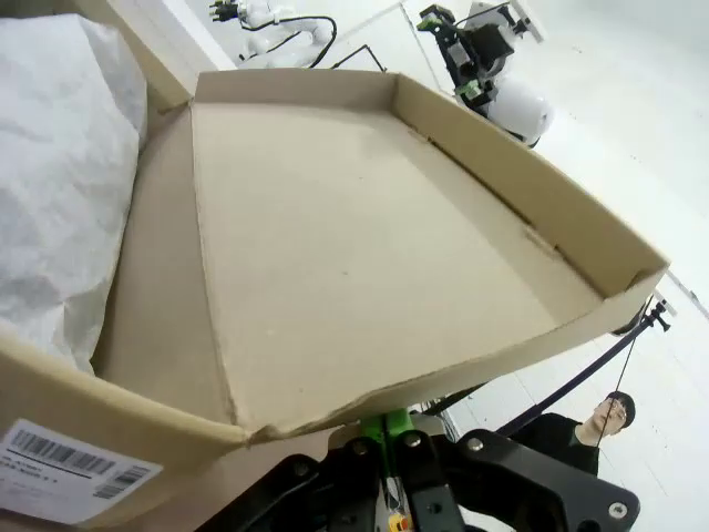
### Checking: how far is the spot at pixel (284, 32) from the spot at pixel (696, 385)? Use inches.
153.5 in

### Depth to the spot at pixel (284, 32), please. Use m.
2.808 m

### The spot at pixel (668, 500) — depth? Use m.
1.607 m

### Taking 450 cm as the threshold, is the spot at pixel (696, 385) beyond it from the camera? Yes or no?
No

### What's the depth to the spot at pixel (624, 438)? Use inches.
77.3 in

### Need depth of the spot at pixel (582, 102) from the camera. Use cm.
283.0 cm

